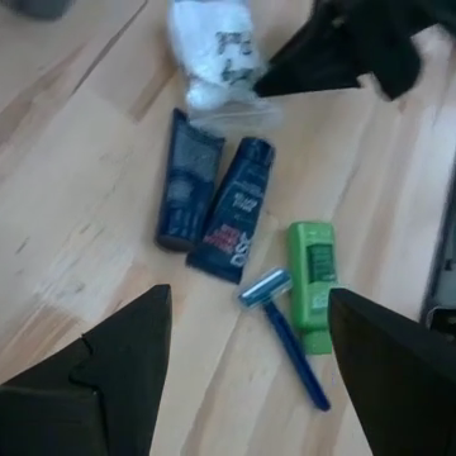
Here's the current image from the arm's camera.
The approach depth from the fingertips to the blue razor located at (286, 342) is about 6.3 inches.
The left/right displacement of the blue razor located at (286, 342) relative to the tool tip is 1.7 inches to the right.
